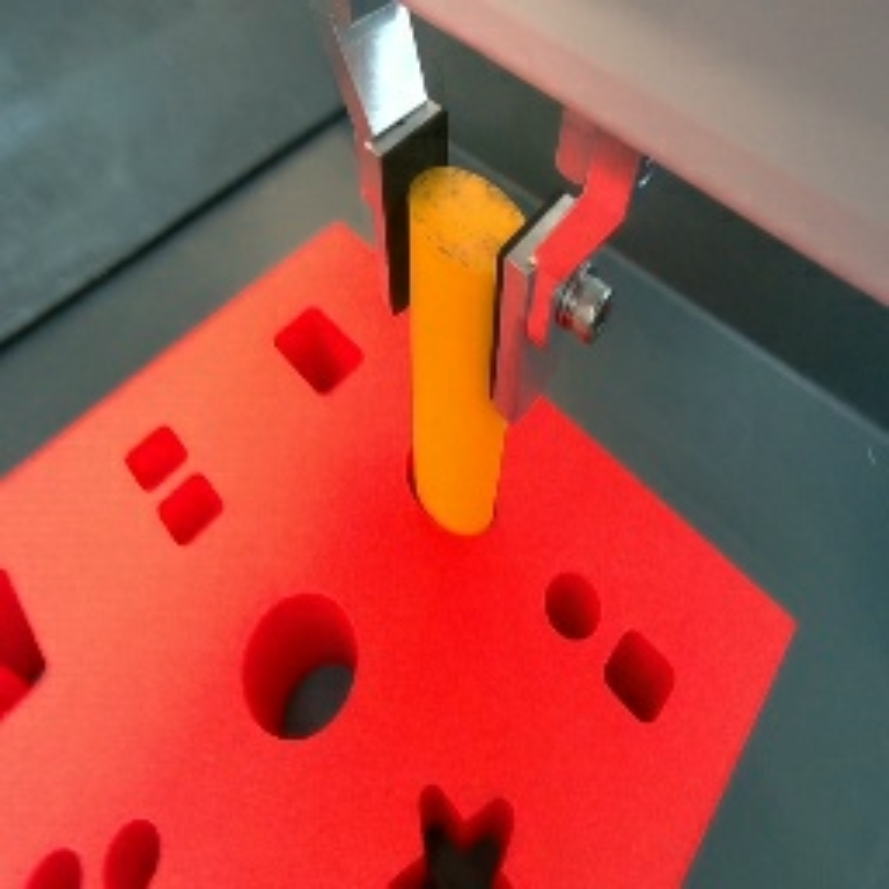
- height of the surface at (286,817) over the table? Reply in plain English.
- It's 4.9 centimeters up.
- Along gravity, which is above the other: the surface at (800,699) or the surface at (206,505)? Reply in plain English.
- It's the surface at (206,505).
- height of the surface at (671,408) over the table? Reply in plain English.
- It's 0.0 centimeters up.
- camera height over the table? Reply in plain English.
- The camera is at 21.4 centimeters.
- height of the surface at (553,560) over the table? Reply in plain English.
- It's 4.8 centimeters up.
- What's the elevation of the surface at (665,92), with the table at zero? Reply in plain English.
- It's 17.9 centimeters up.
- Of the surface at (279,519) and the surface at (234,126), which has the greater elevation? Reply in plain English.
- The surface at (279,519) is higher.
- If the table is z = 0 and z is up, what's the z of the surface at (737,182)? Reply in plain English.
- Its height is 17.5 centimeters.
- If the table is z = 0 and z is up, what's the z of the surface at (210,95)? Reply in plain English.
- Its height is 3.2 centimeters.
